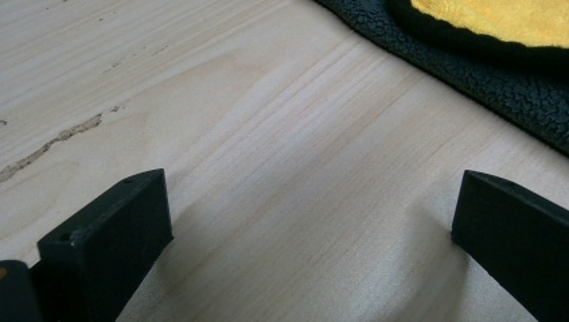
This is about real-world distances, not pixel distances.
The direct distance between pixel (x=132, y=136) and pixel (x=480, y=66) works out to fourteen centimetres.
Pixel (x=480, y=66) is at a depth of twelve centimetres.
Relative to the camera, pixel (x=63, y=26) sits at a depth of fourteen centimetres.
